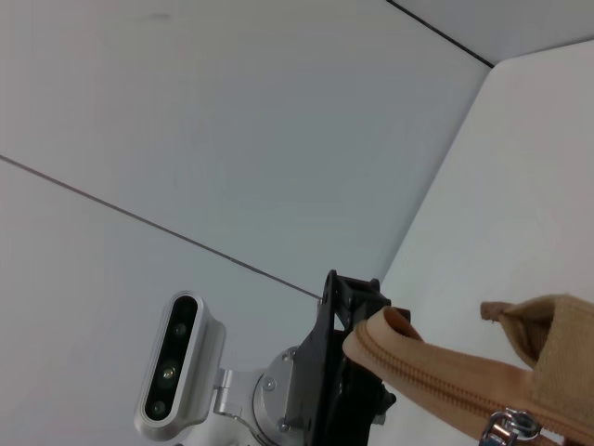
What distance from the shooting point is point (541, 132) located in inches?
23.90

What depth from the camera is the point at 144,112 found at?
0.701 metres

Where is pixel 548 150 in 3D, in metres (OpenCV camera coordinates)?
(0.251, -0.075, 0.582)

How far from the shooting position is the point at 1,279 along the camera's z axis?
0.694m

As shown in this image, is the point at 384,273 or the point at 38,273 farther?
the point at 384,273

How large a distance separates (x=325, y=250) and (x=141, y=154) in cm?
27.5

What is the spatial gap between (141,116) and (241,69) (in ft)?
0.457

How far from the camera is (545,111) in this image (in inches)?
24.31

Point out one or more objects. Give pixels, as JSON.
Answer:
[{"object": "zipper", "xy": [437, 375]}]

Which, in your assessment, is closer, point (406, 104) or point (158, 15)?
point (158, 15)

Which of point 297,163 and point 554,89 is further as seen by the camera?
point 297,163

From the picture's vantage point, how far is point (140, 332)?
29.20 inches

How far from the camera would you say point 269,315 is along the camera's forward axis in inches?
30.64

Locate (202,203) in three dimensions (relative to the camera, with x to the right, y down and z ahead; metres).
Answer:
(-0.131, -0.027, 0.735)

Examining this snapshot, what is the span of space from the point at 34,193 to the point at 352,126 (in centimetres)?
41.0

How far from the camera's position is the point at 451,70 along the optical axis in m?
0.781

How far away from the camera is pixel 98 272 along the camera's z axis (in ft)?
2.356

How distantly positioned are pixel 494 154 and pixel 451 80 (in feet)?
0.533
